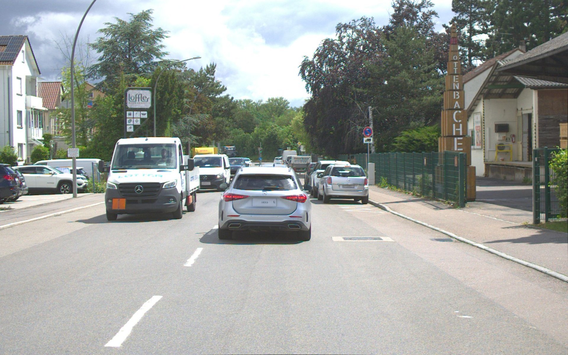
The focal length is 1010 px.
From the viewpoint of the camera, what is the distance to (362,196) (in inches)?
1521

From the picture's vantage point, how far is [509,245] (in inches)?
742

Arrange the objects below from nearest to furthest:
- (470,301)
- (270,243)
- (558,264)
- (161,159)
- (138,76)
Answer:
(470,301), (558,264), (270,243), (161,159), (138,76)

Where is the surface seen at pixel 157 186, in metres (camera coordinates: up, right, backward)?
(-0.33, -3.32, -27.02)

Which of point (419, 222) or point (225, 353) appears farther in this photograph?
point (419, 222)

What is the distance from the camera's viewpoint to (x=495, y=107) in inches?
2456

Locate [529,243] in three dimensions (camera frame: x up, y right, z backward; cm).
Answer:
(-130, 469, -1916)

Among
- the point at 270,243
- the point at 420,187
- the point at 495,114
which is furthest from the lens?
the point at 495,114

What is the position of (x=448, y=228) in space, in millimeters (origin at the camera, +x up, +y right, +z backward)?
(-1303, 3987, -24229)

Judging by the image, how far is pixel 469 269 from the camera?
49.5 feet

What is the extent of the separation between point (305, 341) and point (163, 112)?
70.7m

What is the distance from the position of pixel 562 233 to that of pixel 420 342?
12.9 m

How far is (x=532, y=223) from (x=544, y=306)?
13.9 meters

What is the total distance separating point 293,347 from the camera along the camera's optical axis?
8.54m

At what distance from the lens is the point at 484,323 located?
9865mm

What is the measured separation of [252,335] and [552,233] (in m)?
13.4

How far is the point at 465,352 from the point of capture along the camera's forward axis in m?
8.32

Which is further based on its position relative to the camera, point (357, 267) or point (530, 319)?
point (357, 267)

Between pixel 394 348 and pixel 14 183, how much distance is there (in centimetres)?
3464

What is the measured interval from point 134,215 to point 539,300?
61.2 feet

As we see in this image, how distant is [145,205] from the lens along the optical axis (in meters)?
26.8

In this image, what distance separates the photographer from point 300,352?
832cm

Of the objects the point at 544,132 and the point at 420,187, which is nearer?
the point at 420,187
